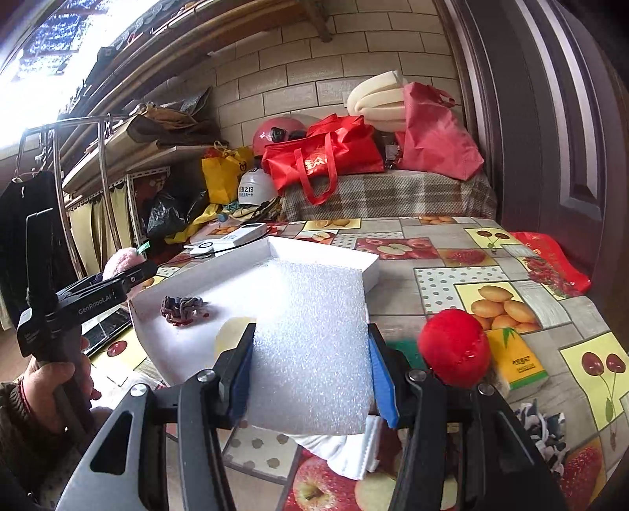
**Is it the spot at pixel <201, 104> or the spot at pixel <511, 208> that's closer to the camera?**
spot at pixel <511, 208>

**I need to know which of the spot at pixel <263, 104> and the spot at pixel <310, 399> is farther from the camera.**
spot at pixel <263, 104>

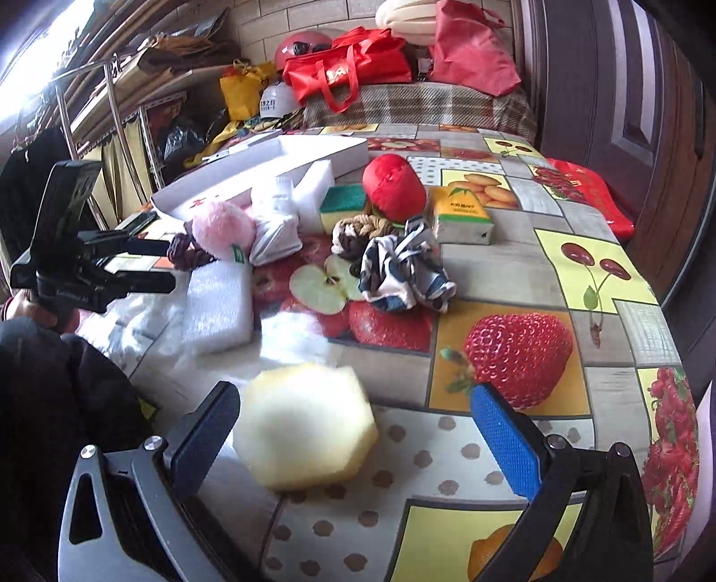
**Is it the spot at pixel <223, 400> or the spot at pixel <246, 97> that's closer to the camera?**
spot at pixel <223, 400>

**I need to know which of the spot at pixel <377, 215> and the spot at pixel <184, 107> is farther from the camera.**
spot at pixel <184, 107>

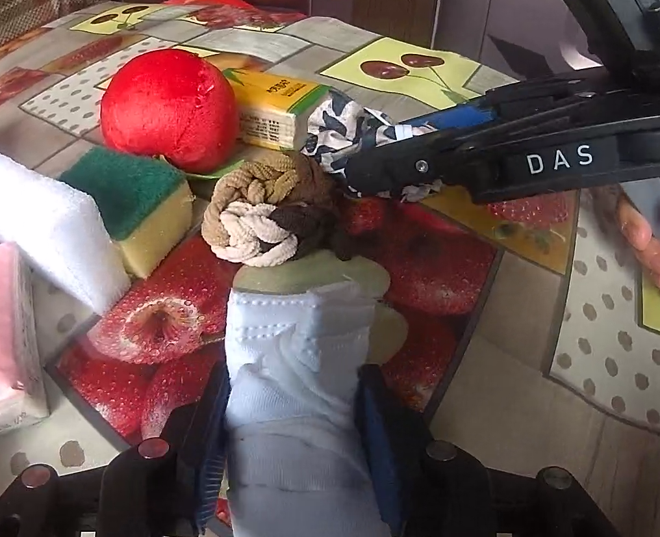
**Is it the spot at pixel <23, 30> or the spot at pixel <407, 456> that's closer to the camera?**
spot at pixel <407, 456>

**I need to know which of the spot at pixel <362, 0> and the spot at pixel <205, 304> is farther from the camera.**
spot at pixel <362, 0>

